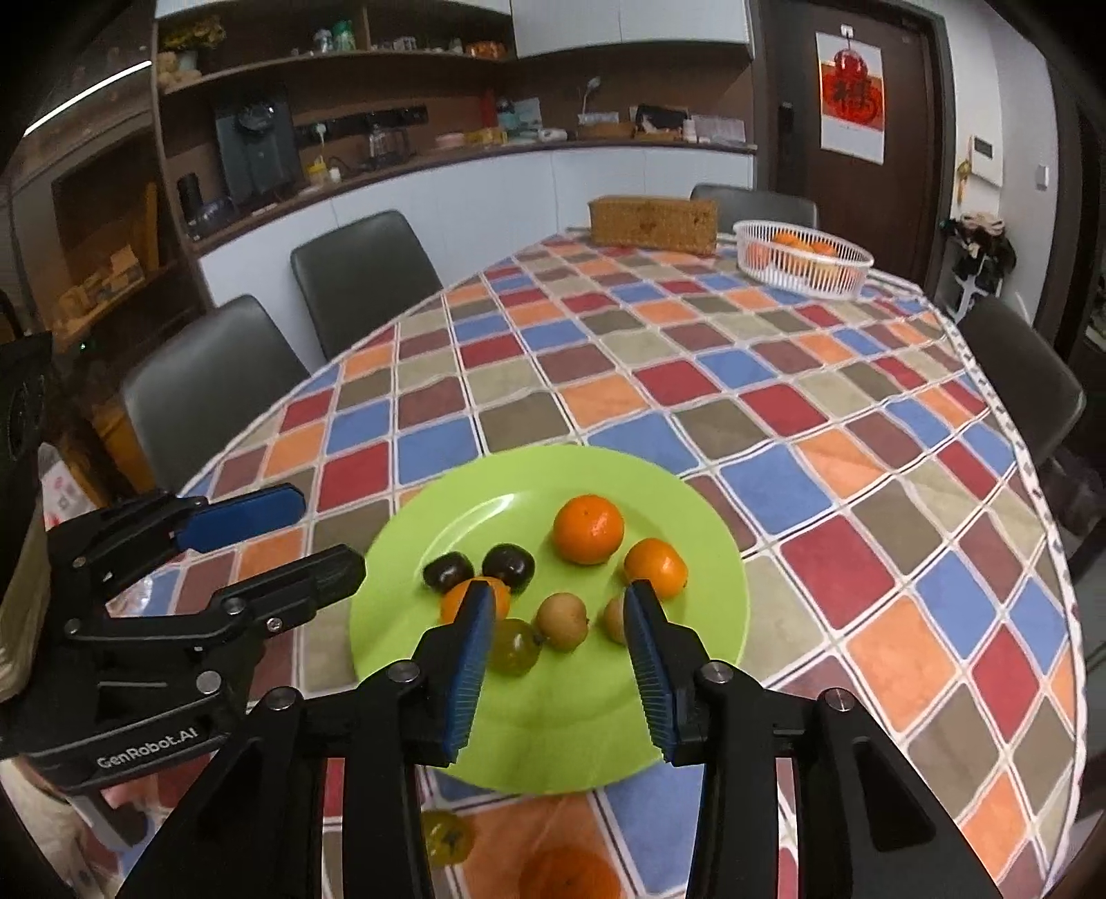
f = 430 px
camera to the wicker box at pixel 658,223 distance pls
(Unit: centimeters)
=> The depth is 70.4 cm.
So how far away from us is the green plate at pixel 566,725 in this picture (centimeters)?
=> It's roughly 17.4 cm from the lens.
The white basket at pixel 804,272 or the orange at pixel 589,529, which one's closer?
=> The orange is the nearer one.
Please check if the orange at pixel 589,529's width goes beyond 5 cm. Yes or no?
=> No.
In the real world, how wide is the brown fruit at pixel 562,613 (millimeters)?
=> roughly 26 mm
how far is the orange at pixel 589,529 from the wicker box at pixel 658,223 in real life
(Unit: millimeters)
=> About 725 mm.
